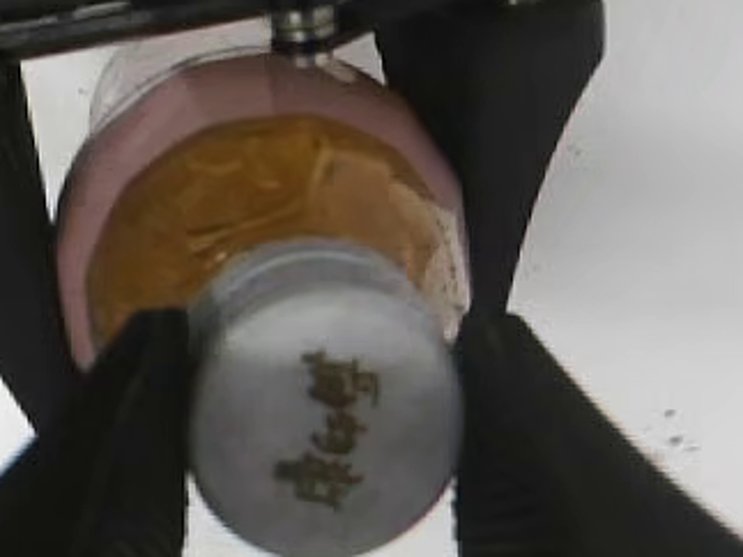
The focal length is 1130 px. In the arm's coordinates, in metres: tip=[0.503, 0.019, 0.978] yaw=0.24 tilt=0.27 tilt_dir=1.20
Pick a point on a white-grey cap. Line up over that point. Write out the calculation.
White-grey cap: pixel (325, 408)
Going straight down, the gripper lands at: (328, 401)
Error right in the picture ≈ -0.002 m
Error up in the picture ≈ 0.004 m
Picture right, in the arm's axes = (cos(yaw), sin(yaw)) = (cos(0.24), sin(0.24)) = (0.971, 0.238)
Picture up, in the arm's axes = (-sin(yaw), cos(yaw)) = (-0.238, 0.971)
Move = error right × picture right + error up × picture up = -0.002 × (0.971, 0.238) + 0.004 × (-0.238, 0.971) = (-0.003, 0.003) m
Target = tip + move = (0.503, 0.019) + (-0.003, 0.003) = (0.500, 0.022) m
Distance to move = √((-0.003)² + 0.003²) = 0.004 m
Lined up before moving (within 0.02 m)? 0.004 < 0.02, so yes
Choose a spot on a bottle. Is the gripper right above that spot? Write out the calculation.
Bottle: pixel (254, 189)
Going straight down, the gripper lands at: (328, 401)
Error right in the picture ≈ -0.004 m
Error up in the picture ≈ 0.016 m
Picture right, in the arm's axes = (cos(yaw), sin(yaw)) = (cos(0.24), sin(0.24)) = (0.971, 0.238)
Picture up, in the arm's axes = (-sin(yaw), cos(yaw)) = (-0.238, 0.971)
Move = error right × picture right + error up × picture up = -0.004 × (0.971, 0.238) + 0.016 × (-0.238, 0.971) = (-0.008, 0.015) m
Target = tip + move = (0.503, 0.019) + (-0.008, 0.015) = (0.495, 0.034) m
Distance to move = √((-0.008)² + 0.015²) = 0.017 m
Lined up (within 0.02 m)? 0.017 < 0.02, so yes
